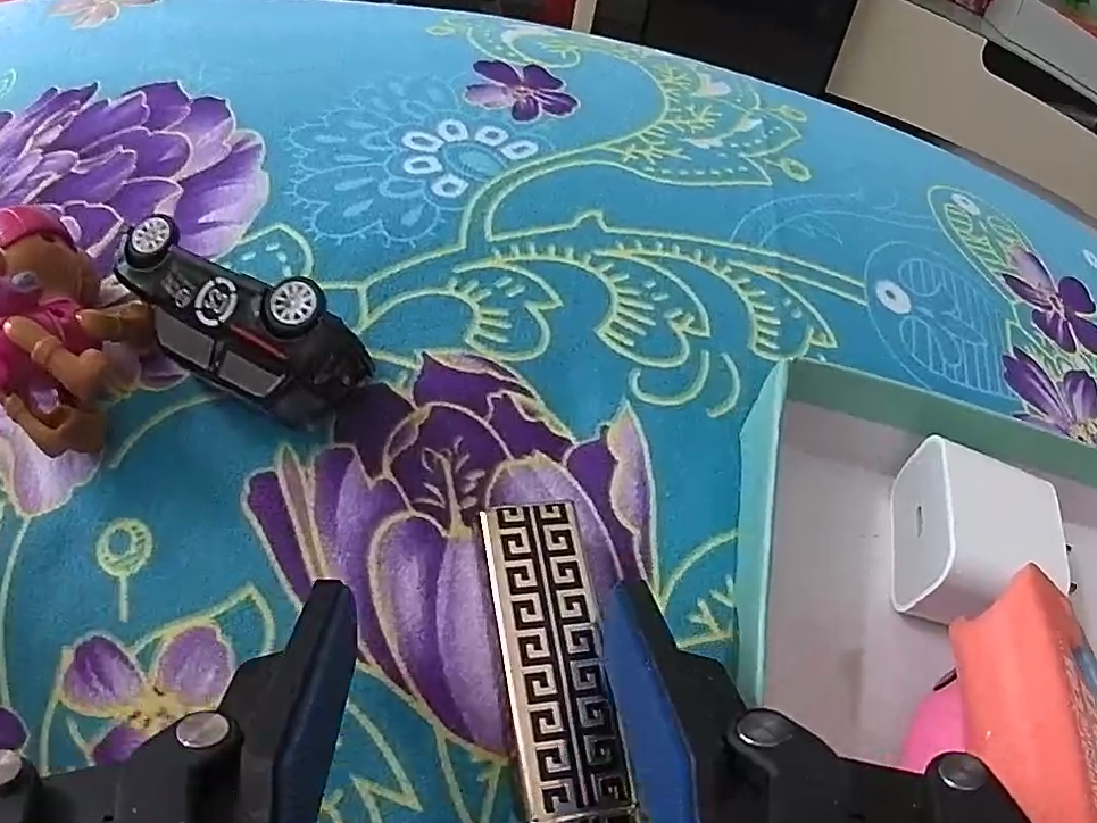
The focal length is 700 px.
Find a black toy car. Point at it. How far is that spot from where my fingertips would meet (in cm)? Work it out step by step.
Where the fingertips would meet: pixel (478, 612), depth ≈ 12.9 cm
Black toy car: pixel (271, 343), depth ≈ 14.2 cm
Ahead = object depth − fingertip depth = 14.2 − 12.9 = 1.3 cm
Right of the fingertips ≈ -4.4 cm
Down from the fingertips ≈ -5.3 cm
Total distance = √(ahead² + right² + down²) = √(1.3² + (-4.4)² + (-5.3)²) = 7.0 cm
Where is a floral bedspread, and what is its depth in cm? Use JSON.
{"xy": [574, 241], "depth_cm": 20.3}
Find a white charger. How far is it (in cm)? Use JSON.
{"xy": [972, 518], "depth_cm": 12.6}
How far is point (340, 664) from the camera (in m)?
0.099
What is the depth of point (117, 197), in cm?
20.6
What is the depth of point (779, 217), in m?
0.219
